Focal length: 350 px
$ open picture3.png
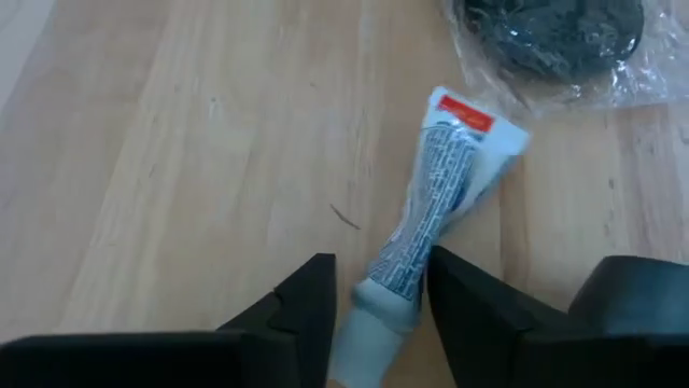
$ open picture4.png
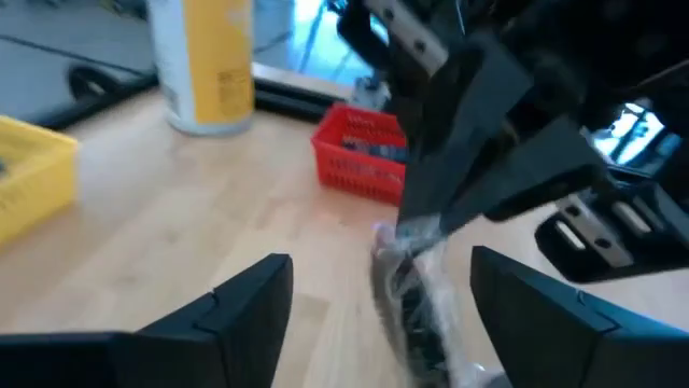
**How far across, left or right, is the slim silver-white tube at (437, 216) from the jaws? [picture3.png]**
I'd say 1.7 cm right.

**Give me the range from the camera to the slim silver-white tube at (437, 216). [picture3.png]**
10.4 cm, roughly.

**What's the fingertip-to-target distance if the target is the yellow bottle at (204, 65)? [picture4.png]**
Around 36.1 cm, I'd say.

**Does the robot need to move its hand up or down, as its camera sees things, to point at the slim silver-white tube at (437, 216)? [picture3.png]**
That's a move up.

